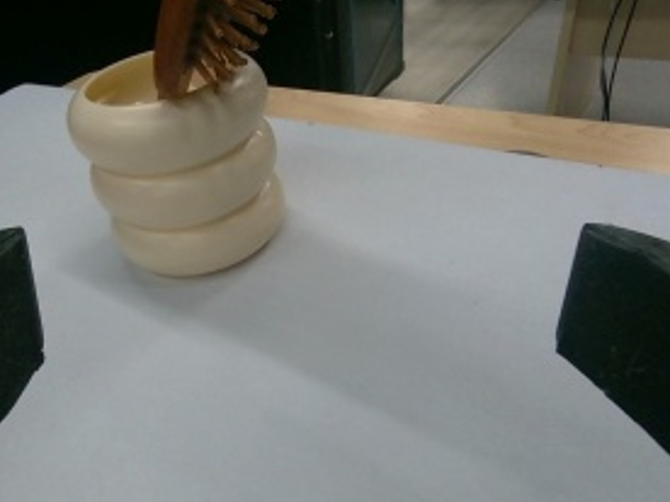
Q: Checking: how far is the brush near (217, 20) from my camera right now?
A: ~8.1 inches.
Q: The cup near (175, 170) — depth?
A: ~9.6 inches.
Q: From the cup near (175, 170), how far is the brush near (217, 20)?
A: ~2.8 inches.
